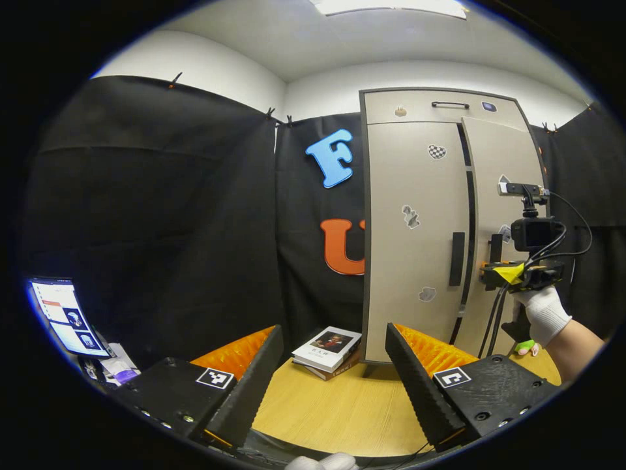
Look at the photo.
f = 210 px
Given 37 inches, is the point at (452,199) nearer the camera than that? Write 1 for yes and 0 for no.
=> 1
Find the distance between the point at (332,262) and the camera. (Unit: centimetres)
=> Maybe 99.1 centimetres.
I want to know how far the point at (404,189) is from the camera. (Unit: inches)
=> About 18.2 inches.
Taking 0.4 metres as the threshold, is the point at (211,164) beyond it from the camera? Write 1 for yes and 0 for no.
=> 1
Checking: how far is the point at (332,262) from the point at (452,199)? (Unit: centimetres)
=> Just about 67.2 centimetres.
